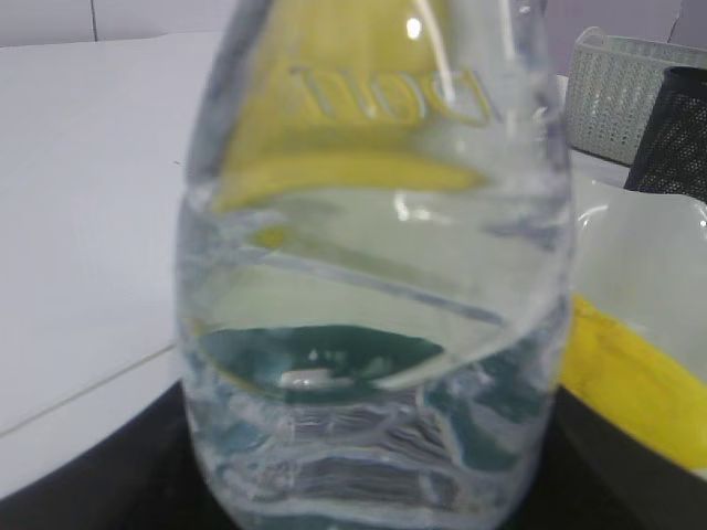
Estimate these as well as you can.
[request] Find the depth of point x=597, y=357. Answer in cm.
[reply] Maybe 18.9 centimeters.
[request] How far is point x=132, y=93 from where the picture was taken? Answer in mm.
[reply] 551 millimeters.
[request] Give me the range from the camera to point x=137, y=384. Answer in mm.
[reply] About 209 millimeters from the camera.
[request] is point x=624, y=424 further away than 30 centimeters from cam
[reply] No.
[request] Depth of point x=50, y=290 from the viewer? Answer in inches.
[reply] Around 10.1 inches.
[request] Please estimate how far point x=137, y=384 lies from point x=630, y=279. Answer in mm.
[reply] I'd say 230 millimeters.
